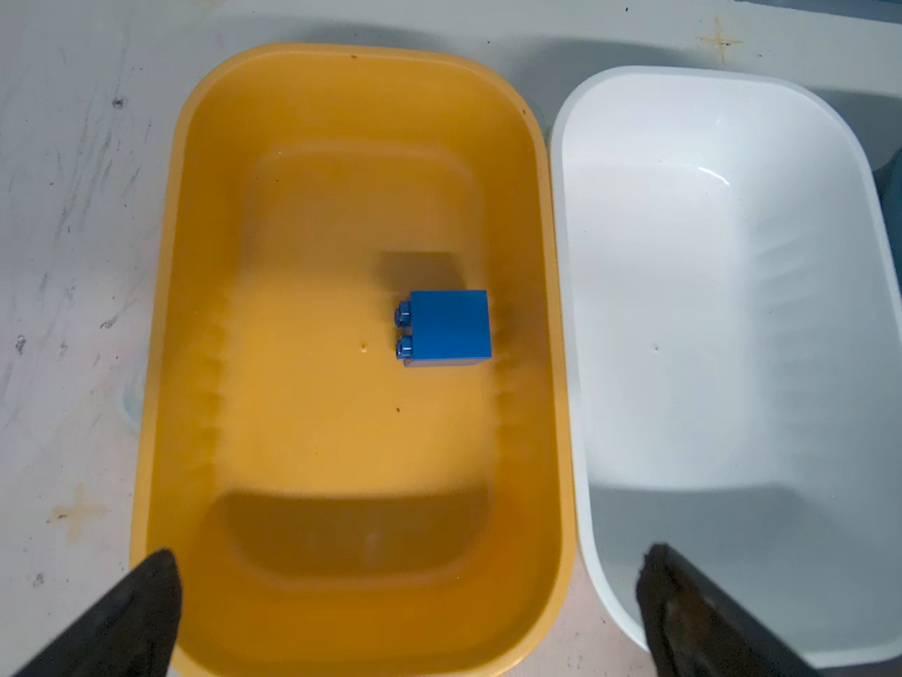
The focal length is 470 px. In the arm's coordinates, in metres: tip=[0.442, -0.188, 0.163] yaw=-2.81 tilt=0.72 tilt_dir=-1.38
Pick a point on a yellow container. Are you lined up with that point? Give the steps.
Yellow container: at (357, 494)
Going straight down, the gripper lands at: (366, 480)
Offset right in the image ≈ -0.004 m
Offset up in the image ≈ -0.006 m
Image right, in the arm's axes = (cos(yaw), sin(yaw)) = (cos(-2.81), sin(-2.81)) = (-0.946, -0.326)
Image up, in the arm's axes = (-sin(yaw), cos(yaw)) = (0.326, -0.946)
Move = offset right × image right + offset up × image up = -0.004 × (-0.946, -0.326) + (-0.006) × (0.326, -0.946) = (0.002, 0.007) m
Goal = tip + move = (0.442, -0.188) + (0.002, 0.007) = (0.444, -0.181) m
Distance to move = √(0.002² + 0.007²) = 0.007 m
Lined up (within 0.02 m)? 0.007 < 0.02, so yes
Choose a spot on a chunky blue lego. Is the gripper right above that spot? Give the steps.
Chunky blue lego: at (441, 322)
Going straight down, the gripper lands at: (366, 480)
Offset right in the image ≈ 0.033 m
Offset up in the image ≈ 0.069 m
Image right, in the arm's axes = (cos(yaw), sin(yaw)) = (cos(-2.81), sin(-2.81)) = (-0.946, -0.326)
Image up, in the arm's axes = (-sin(yaw), cos(yaw)) = (0.326, -0.946)
Move = offset right × image right + offset up × image up = 0.033 × (-0.946, -0.326) + 0.069 × (0.326, -0.946) = (-0.009, -0.076) m
Goal = tip + move = (0.442, -0.188) + (-0.009, -0.076) = (0.433, -0.264) m
Distance to move = √((-0.009)² + (-0.076)²) = 0.077 m
Lined up (within 0.02 m)? 0.077 ≥ 0.02, so no
